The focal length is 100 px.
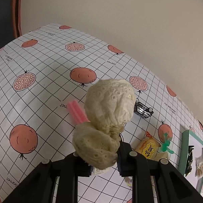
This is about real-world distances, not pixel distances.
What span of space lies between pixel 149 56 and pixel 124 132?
32.4 centimetres

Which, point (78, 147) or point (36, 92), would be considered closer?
point (78, 147)

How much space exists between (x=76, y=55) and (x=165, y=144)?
38.0 cm

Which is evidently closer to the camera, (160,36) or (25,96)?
(25,96)

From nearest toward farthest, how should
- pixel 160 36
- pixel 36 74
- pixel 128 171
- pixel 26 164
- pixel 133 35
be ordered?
pixel 128 171 < pixel 26 164 < pixel 36 74 < pixel 160 36 < pixel 133 35

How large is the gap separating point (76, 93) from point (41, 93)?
8.6 cm

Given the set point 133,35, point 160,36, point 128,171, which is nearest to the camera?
point 128,171

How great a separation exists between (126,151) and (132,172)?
21 millimetres

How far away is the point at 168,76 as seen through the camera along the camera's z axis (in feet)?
1.186

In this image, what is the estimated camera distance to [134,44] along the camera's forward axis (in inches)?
14.28

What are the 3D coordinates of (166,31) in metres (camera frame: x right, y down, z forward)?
(0.247, -0.279, 0.275)

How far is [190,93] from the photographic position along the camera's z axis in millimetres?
347

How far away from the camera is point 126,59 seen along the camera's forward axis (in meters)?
0.368

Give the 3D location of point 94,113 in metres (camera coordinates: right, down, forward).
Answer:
(-0.006, 0.010, 0.083)

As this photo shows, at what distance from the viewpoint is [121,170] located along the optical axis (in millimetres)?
63

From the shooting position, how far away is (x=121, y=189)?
0.154m

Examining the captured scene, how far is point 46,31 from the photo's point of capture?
359mm

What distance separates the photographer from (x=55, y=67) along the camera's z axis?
0.261 meters

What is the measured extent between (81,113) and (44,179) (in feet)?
0.501

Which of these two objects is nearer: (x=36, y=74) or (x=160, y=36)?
(x=36, y=74)

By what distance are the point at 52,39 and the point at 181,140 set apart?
611 millimetres

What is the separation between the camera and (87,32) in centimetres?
40.3

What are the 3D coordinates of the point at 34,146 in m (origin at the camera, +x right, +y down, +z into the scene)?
(-0.129, 0.085, 0.155)
